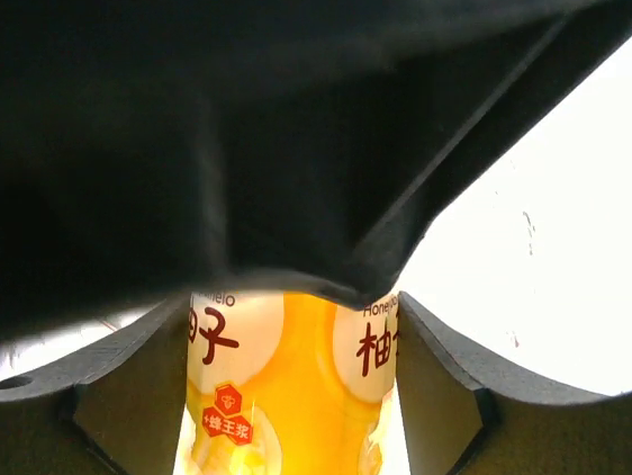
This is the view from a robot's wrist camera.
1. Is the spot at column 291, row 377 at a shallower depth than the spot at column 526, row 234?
Yes
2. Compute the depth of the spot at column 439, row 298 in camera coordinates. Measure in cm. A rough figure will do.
31 cm
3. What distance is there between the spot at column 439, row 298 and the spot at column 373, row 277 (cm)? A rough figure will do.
24 cm
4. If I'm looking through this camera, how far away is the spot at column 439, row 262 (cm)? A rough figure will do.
31 cm
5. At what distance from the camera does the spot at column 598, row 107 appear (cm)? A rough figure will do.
27 cm
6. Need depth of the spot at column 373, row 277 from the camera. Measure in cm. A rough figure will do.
9 cm
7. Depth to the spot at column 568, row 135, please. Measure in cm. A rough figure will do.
28 cm
